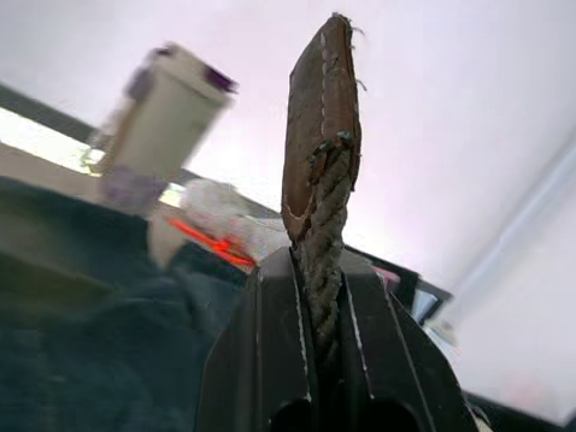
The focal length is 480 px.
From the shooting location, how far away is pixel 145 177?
0.46 metres

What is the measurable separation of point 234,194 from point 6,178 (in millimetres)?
322

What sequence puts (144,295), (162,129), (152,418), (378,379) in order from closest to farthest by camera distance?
(378,379), (152,418), (144,295), (162,129)

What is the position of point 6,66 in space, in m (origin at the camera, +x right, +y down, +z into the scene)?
(-0.357, -0.189, 0.590)

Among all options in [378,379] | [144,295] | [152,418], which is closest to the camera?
[378,379]

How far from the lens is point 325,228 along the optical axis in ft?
0.24

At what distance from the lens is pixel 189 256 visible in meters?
0.49

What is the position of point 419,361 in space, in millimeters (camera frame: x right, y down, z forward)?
(18, 20, 64)

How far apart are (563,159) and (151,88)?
49.07 inches

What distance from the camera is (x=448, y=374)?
0.06 metres

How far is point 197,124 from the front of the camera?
1.540ft

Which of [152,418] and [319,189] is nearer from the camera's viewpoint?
[319,189]

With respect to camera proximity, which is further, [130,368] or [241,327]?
[130,368]

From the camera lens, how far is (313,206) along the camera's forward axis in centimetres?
7.6

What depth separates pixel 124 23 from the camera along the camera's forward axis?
66.3cm

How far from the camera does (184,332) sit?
342 millimetres

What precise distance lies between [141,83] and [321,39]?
39.8 cm

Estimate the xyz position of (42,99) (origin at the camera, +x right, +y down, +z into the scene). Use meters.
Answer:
(-0.330, -0.157, 0.628)

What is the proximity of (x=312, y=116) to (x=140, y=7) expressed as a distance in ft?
2.25

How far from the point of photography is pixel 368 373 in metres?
0.06

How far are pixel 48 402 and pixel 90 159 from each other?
0.995 feet

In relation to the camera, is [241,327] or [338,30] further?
[338,30]

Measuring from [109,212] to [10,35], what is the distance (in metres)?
0.32
